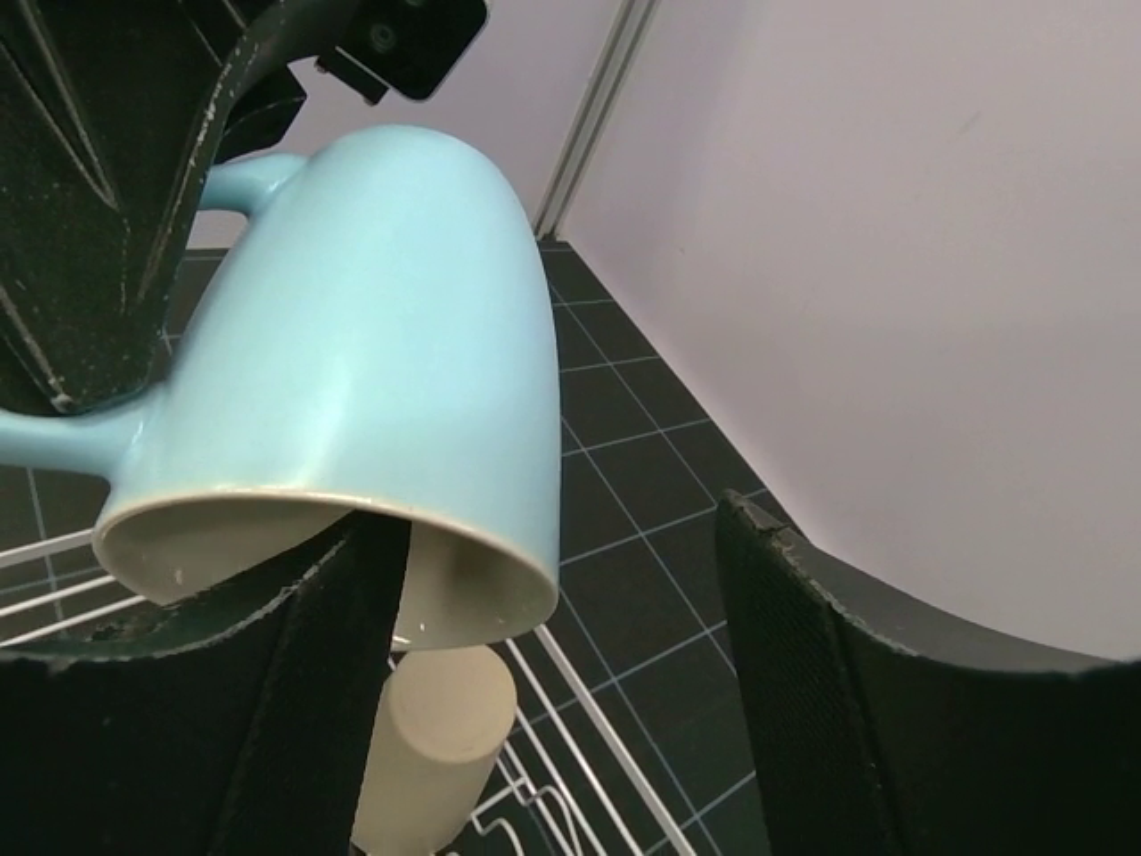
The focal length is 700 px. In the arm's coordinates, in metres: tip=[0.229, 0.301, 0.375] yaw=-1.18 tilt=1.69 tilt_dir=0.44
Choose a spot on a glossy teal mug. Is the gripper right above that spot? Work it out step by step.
Glossy teal mug: pixel (366, 364)
Going straight down, the gripper lands: below the picture
Gap right in the picture ≈ -0.045 m
Gap up in the picture ≈ -0.007 m, after correcting for the viewing angle (in raw pixels, the point is above the landing spot)
Picture right, in the arm's axes = (cos(yaw), sin(yaw)) = (cos(-1.18), sin(-1.18)) = (0.381, -0.925)
Picture up, in the arm's axes = (-sin(yaw), cos(yaw)) = (0.925, 0.381)
Move = gap right × picture right + gap up × picture up = -0.045 × (0.381, -0.925) + (-0.007) × (0.925, 0.381) = (-0.024, 0.039) m
Goal = tip + move = (0.229, 0.301) + (-0.024, 0.039) = (0.205, 0.340) m
Distance to move = √((-0.024)² + 0.039²) = 0.046 m
Lined up (within 0.02 m)? 0.046 ≥ 0.02, so no
